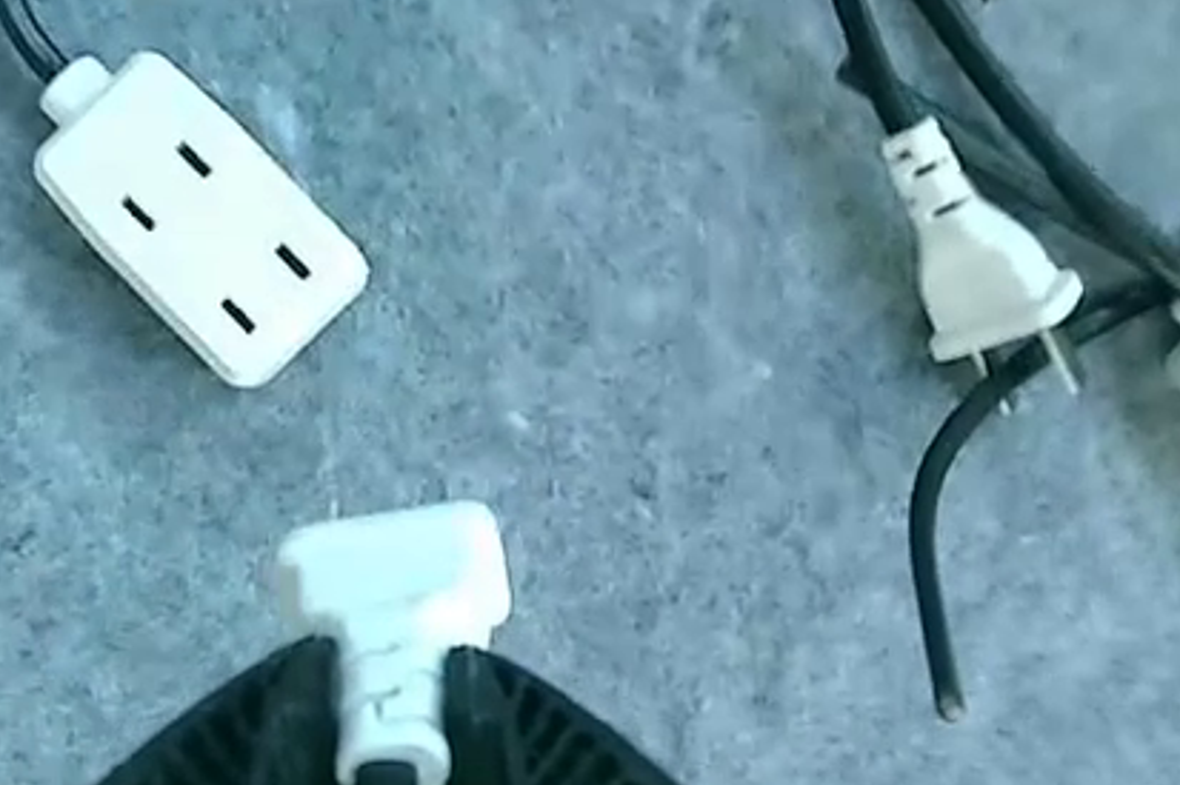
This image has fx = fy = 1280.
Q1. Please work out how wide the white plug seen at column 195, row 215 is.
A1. 2.9 cm.

